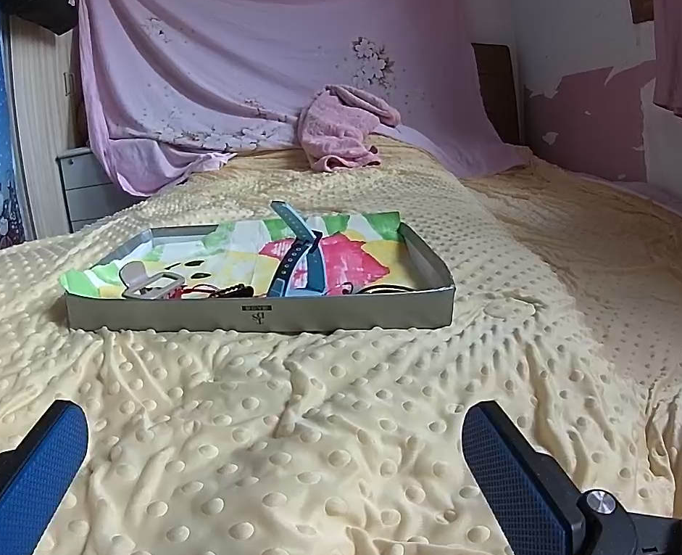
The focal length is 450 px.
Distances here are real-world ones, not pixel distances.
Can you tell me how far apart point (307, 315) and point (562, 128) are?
1593 millimetres

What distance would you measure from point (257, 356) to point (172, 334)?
0.272 feet

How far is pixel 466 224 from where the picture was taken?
679 millimetres

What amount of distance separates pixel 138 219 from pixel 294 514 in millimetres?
652

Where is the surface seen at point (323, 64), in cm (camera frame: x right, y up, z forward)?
(-4.8, 88.0, 169.9)

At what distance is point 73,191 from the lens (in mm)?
1443

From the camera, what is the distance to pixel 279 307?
349mm

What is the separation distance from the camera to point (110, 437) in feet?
0.770

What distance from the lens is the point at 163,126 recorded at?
1.447m

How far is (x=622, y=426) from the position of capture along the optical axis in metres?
0.233

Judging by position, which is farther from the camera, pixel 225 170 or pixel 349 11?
pixel 349 11

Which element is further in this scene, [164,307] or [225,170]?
[225,170]

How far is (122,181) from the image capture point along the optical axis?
1.397 m

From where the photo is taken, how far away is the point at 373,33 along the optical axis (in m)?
1.690

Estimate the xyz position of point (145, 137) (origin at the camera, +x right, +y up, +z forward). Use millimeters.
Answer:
(-680, 502, 1414)

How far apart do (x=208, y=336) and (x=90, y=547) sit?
0.204 m

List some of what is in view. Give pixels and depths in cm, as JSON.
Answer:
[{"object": "tin tray", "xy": [262, 320], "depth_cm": 35.3}, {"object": "bed", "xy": [267, 512], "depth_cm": 18.4}]

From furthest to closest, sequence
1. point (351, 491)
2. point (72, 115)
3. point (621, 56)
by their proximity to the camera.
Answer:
point (72, 115)
point (621, 56)
point (351, 491)
